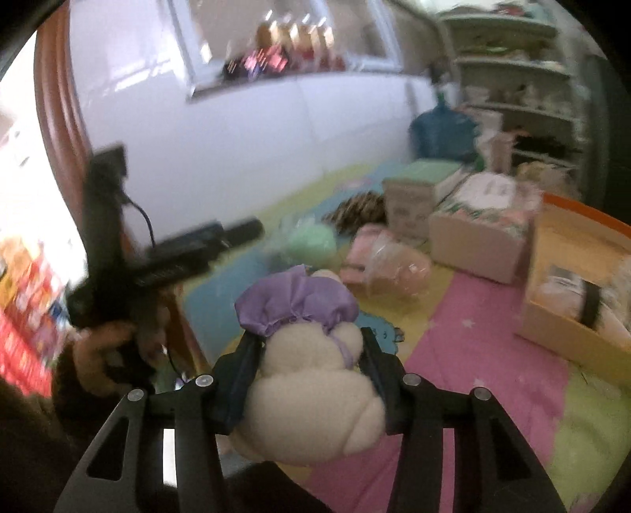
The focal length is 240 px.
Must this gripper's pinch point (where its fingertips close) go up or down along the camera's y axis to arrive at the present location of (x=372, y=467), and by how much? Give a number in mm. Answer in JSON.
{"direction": "down", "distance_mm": 72}

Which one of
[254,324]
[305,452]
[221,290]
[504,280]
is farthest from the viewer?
[221,290]

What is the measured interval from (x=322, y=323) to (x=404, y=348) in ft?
0.295

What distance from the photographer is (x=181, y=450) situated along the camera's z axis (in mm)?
42

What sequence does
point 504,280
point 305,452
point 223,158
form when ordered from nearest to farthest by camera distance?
point 305,452 → point 504,280 → point 223,158

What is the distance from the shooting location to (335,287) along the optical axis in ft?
0.359

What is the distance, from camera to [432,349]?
5.76 inches

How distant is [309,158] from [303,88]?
0.182 meters

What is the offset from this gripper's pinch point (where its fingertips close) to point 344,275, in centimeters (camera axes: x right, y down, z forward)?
(2.9, -3.2, 8.5)

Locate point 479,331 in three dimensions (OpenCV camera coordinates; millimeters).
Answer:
(122, 44, 140)

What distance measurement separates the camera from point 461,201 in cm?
17.7

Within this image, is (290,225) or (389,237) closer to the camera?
(389,237)

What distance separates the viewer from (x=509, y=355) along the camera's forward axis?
11.5 cm

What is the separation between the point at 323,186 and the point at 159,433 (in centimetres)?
50.5

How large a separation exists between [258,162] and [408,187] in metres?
0.335

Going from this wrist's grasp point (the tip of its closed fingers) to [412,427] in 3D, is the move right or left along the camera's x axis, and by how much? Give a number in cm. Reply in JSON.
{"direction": "right", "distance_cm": 2.6}

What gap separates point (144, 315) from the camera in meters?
0.143

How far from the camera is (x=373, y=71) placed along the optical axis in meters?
0.597

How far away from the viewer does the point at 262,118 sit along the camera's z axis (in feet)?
1.391

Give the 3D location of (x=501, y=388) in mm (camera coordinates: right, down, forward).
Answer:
(119, 73, 102)

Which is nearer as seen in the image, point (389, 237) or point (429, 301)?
point (429, 301)

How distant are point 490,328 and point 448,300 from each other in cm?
4.4

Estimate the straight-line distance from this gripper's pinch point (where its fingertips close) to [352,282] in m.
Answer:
0.088

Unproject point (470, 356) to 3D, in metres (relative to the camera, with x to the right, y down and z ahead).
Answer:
(0.107, 0.058, 0.129)

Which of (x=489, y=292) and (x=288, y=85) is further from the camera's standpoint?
(x=288, y=85)

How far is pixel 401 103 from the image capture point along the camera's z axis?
73.9 centimetres

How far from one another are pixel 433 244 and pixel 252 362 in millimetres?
184
